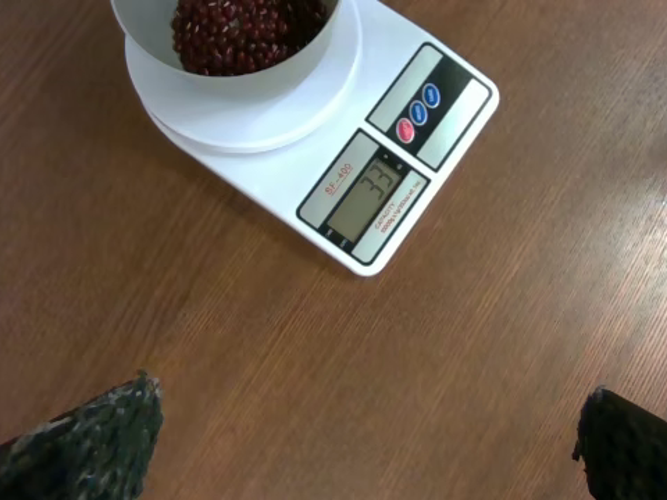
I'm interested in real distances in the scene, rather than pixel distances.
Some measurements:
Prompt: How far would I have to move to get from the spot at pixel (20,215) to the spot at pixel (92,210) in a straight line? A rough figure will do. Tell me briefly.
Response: I'd say 48 mm.

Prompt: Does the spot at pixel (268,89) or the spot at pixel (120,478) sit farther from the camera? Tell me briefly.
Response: I'd go with the spot at pixel (268,89).

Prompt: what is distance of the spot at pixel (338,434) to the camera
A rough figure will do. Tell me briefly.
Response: Roughly 275 mm.

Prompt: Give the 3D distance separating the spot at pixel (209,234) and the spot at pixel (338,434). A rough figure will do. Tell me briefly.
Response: About 151 mm.

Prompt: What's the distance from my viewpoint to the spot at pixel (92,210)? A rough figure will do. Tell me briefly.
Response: About 313 mm.

